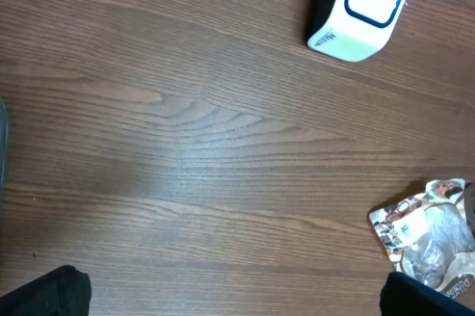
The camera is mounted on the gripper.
The breadth of the snack bag at column 424, row 232 is about 12.1 cm.
